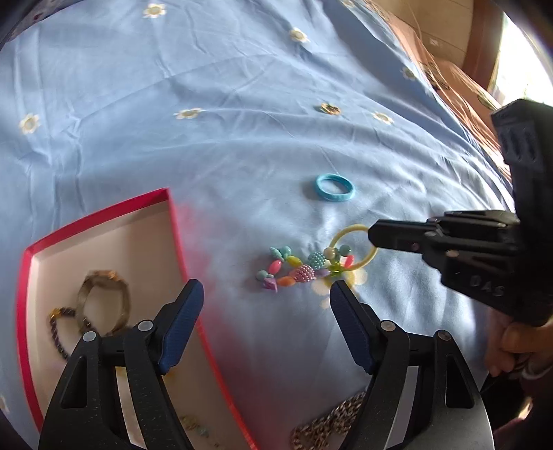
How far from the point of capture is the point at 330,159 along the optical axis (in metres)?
0.22

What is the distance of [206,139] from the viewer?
0.789 feet

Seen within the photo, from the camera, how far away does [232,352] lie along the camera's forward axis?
12.3 cm

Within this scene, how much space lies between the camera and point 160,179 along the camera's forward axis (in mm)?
205

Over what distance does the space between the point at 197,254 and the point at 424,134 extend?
0.43 meters

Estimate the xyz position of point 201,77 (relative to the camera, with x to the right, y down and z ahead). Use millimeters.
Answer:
(-118, -273, 304)

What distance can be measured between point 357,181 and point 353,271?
0.10 metres

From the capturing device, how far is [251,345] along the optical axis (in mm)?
126

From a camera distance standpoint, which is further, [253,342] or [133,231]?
[133,231]

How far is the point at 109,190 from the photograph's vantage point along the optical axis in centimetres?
20.1

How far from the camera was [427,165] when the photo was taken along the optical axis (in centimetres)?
23.2

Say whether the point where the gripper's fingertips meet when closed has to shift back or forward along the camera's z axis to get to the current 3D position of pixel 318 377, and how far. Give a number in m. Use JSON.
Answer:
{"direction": "back", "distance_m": 0.020}

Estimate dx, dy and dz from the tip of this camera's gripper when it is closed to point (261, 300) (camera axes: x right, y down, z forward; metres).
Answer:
(-0.003, 0.017, 0.015)

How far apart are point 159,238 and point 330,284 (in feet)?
0.48

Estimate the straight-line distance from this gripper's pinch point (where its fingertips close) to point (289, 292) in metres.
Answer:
0.03

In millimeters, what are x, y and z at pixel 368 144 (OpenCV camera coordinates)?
(133, -108, 241)

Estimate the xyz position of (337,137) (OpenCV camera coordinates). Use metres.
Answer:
(0.091, -0.116, 0.247)

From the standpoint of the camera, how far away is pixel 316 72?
0.37 metres

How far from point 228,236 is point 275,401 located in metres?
0.13

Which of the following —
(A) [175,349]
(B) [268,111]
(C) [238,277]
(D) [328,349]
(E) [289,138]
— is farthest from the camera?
(B) [268,111]

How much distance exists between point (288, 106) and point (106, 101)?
0.32 metres

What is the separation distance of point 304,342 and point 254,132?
0.763 ft

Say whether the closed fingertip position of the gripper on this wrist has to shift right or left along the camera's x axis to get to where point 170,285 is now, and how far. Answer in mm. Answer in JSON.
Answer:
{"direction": "left", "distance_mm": 73}

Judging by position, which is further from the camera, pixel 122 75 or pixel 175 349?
pixel 122 75

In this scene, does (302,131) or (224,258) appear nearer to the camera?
(224,258)

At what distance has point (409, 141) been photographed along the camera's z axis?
0.806ft

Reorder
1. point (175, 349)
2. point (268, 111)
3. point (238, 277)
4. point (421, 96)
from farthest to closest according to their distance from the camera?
point (421, 96)
point (268, 111)
point (238, 277)
point (175, 349)
